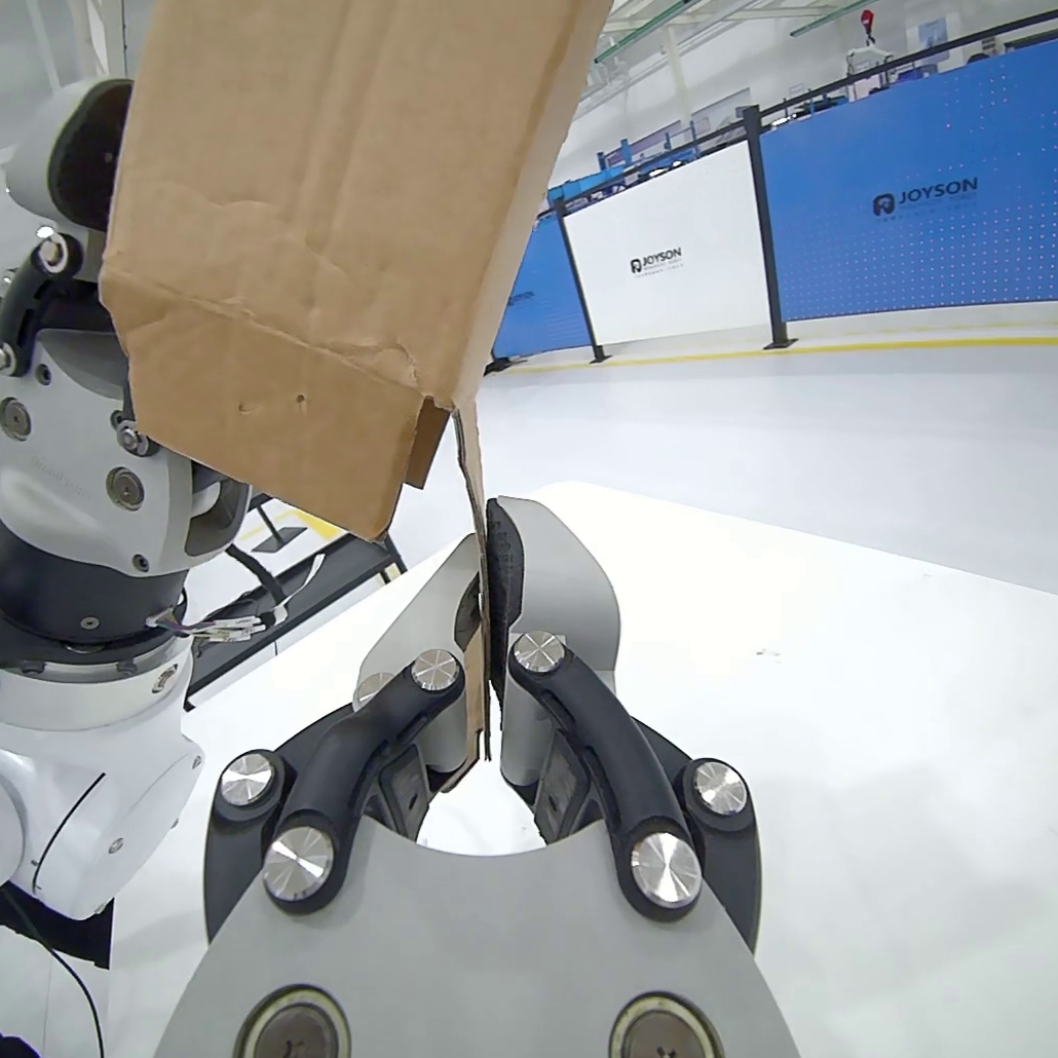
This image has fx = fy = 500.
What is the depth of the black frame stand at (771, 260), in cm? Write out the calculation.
Physical span: about 113.6 cm
Opposite edges: (755, 104), (781, 349)
Span in pixels = sqrt((781 - 755)^2 + (349 - 104)^2) = 246 px
Depth = focal length * physical span / span in pixels = 500 * 113.6 / 246 = 230.9 cm
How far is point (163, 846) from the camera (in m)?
0.38
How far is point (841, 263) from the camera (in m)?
2.21
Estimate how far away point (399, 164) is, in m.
0.09
